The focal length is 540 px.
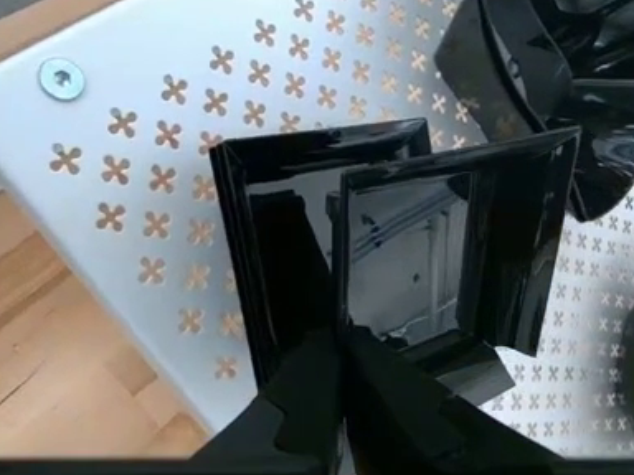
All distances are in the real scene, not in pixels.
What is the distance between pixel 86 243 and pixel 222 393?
0.051m

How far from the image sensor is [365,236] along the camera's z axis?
0.114m

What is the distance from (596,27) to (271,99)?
0.137 meters

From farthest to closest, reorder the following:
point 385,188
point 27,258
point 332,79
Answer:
1. point 27,258
2. point 332,79
3. point 385,188

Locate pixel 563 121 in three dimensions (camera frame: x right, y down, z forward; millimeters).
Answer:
(94, -44, 209)

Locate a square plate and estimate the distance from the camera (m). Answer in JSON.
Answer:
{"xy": [446, 235], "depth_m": 0.122}

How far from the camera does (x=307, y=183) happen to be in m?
0.133

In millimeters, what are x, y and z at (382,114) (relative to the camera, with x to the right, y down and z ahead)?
(20, -38, 170)

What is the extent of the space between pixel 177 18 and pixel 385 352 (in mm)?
96

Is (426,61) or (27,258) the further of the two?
(27,258)

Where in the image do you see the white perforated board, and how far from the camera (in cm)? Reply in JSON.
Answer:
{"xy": [116, 145], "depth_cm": 12.3}

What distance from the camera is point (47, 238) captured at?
11.9cm

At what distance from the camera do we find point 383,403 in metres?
0.074

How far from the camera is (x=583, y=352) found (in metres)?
0.231

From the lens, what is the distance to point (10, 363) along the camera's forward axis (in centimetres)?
22.6

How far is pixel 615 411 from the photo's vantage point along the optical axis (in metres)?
0.245

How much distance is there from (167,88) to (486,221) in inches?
3.23

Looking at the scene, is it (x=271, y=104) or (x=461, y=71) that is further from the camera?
(x=461, y=71)

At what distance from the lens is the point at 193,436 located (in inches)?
10.70
